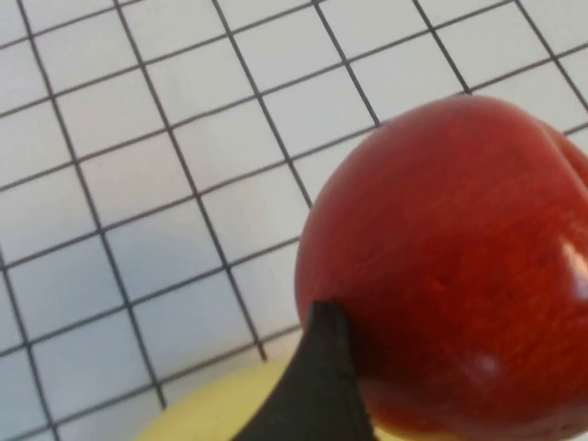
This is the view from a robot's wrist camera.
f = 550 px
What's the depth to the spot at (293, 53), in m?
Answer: Somewhere near 0.288 metres.
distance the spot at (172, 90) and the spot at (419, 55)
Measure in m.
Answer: ~0.128 metres
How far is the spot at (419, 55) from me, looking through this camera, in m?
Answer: Estimated at 0.282 metres.
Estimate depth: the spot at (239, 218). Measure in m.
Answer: 0.270 metres from the camera.
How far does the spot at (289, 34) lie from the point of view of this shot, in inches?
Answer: Maybe 11.5 inches.
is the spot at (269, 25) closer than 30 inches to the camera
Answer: Yes
